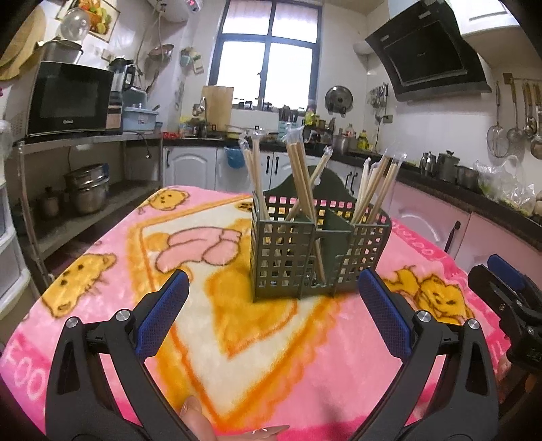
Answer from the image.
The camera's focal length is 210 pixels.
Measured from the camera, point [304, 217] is 252 millimetres away.
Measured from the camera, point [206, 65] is 1641 millimetres away.
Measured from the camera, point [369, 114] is 1767 millimetres away.
